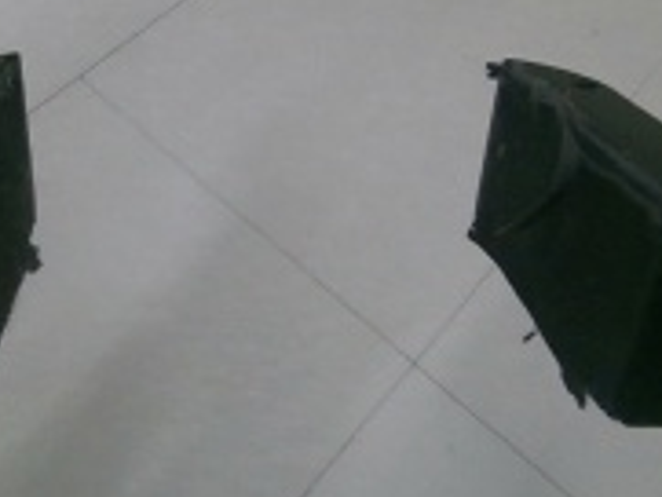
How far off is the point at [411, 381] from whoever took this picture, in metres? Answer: 0.153 m.
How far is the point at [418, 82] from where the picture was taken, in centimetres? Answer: 18.6 cm.
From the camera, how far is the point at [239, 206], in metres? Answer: 0.162 m.
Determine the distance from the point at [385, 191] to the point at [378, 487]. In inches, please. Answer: 2.4 in.
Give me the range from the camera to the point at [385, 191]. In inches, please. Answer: 6.7 in.
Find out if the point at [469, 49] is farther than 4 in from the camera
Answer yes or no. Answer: Yes.
